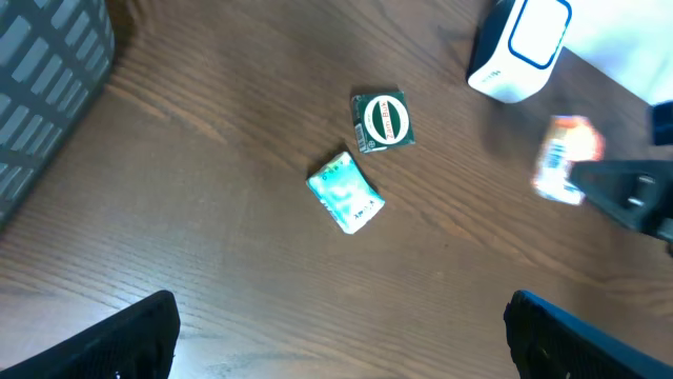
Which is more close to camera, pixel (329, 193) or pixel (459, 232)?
pixel (329, 193)
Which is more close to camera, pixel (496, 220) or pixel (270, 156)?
pixel (270, 156)
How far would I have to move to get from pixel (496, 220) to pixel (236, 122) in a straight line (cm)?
approximately 35.9cm
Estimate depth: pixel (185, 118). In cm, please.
approximately 34.6cm
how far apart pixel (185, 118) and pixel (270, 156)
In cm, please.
approximately 9.3cm
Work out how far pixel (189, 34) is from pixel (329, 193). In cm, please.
approximately 22.1cm
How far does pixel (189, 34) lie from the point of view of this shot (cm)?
approximately 35.4cm
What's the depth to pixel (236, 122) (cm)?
approximately 36.3cm
